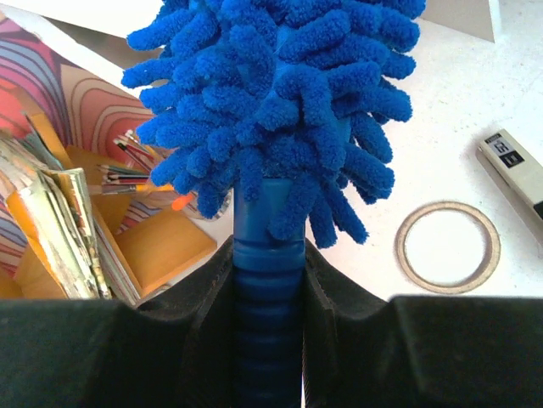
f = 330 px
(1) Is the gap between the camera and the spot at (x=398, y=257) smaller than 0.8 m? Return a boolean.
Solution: True
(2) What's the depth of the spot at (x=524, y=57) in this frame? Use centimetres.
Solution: 33.7
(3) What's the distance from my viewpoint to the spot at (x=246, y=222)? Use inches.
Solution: 4.0
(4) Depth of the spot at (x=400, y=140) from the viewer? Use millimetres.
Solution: 394
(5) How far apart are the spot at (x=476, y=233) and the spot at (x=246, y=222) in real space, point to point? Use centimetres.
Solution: 30.0
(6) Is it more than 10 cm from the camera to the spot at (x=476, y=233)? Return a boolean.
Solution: True
